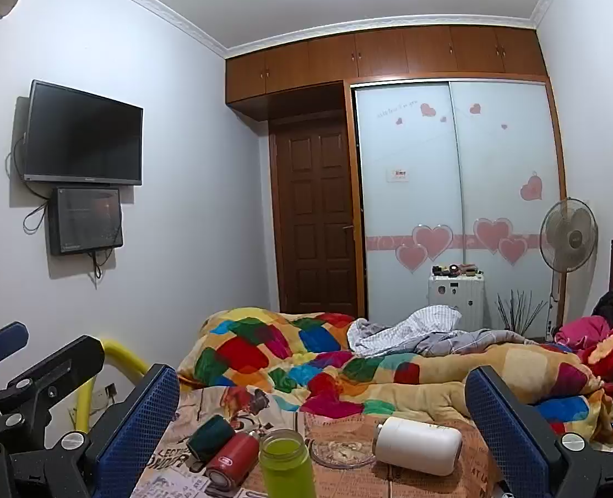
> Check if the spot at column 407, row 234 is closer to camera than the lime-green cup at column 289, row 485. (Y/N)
N
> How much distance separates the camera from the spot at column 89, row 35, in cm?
124.4 cm
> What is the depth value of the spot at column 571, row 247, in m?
1.484 m
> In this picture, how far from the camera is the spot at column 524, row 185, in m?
2.017 m
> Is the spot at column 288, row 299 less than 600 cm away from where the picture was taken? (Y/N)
Y
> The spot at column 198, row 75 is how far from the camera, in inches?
89.5 in
